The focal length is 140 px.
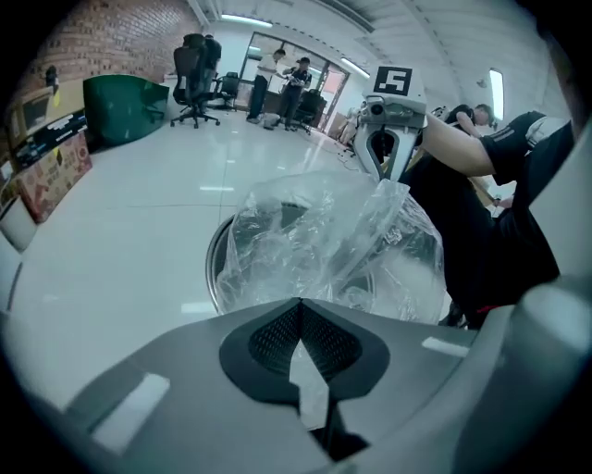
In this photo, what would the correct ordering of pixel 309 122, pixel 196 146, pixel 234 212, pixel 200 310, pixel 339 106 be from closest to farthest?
pixel 200 310, pixel 234 212, pixel 196 146, pixel 309 122, pixel 339 106

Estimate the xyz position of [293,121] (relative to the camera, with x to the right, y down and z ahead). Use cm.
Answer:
(-10.1, -275.2, 297.3)

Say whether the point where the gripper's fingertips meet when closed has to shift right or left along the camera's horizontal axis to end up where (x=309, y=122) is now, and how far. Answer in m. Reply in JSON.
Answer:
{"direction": "right", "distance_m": 0.295}

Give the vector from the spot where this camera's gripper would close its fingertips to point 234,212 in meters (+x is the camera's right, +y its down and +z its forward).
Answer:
(-0.298, -0.140, 0.494)

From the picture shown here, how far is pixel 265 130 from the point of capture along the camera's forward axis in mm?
1974

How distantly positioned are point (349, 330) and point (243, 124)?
2762 mm

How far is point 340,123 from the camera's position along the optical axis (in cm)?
412.0

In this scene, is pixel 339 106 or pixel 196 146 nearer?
pixel 196 146

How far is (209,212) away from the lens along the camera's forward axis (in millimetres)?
552

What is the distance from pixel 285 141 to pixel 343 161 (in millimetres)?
1022

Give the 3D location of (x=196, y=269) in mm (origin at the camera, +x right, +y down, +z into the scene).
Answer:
(-327, 125, 384)

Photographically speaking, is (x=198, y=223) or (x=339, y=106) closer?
(x=198, y=223)

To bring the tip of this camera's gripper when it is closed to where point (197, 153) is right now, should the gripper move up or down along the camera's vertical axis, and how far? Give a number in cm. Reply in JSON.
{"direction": "up", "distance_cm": 65.4}

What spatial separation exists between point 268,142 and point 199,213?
1427 millimetres

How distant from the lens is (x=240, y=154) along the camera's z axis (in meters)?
1.05

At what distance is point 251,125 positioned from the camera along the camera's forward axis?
1.99 metres

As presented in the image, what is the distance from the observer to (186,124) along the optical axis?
127.5 cm

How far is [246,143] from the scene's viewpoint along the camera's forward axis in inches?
49.57

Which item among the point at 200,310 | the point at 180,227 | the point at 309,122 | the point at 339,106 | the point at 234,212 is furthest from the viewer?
the point at 339,106

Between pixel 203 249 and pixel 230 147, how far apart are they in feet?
3.55

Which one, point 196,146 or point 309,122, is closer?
point 196,146

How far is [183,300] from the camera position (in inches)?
12.24

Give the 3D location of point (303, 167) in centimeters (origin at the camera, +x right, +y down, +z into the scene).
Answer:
(6.0, -62.6, 128.7)

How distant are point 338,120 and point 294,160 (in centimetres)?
443.1

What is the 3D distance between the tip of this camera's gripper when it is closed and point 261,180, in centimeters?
87.4

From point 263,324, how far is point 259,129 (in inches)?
102.79

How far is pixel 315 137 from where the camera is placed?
3.08 meters
